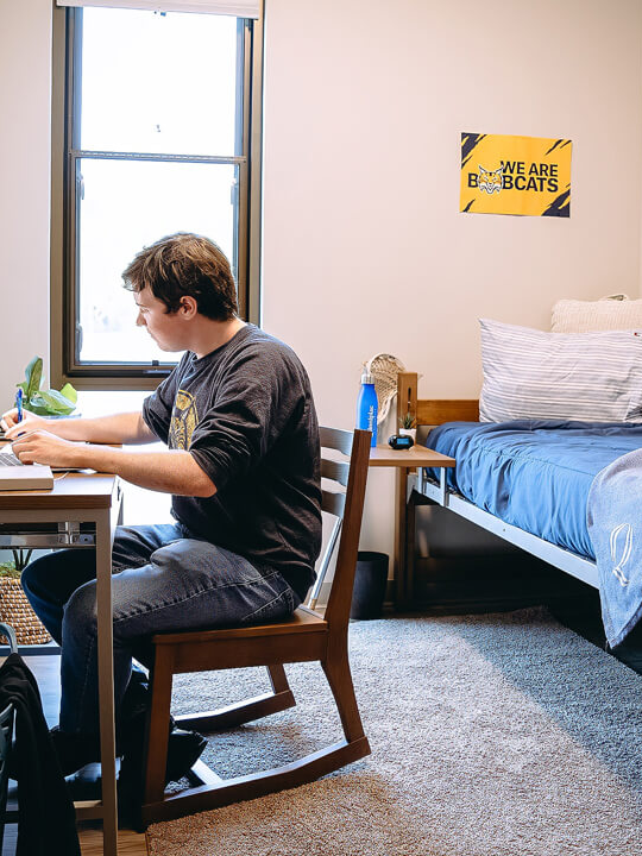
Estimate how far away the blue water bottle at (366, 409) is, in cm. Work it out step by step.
Opposite edges: (367, 372), (373, 445)
Real size ≈ 26.6 cm
Size in pixels = √((373 - 367)² + (445 - 372)²) = 73 px
Focal length ≈ 980 px
Depth = focal length × real size / size in pixels = 980 × 26.6 / 73 = 357.1 cm
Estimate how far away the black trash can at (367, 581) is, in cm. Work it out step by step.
Opposite edges: (374, 551), (366, 620)
Real size ≈ 24.9 cm
Size in pixels = √((374 - 366)² + (620 - 551)²) = 69 px
Depth = focal length × real size / size in pixels = 980 × 24.9 / 69 = 353.7 cm
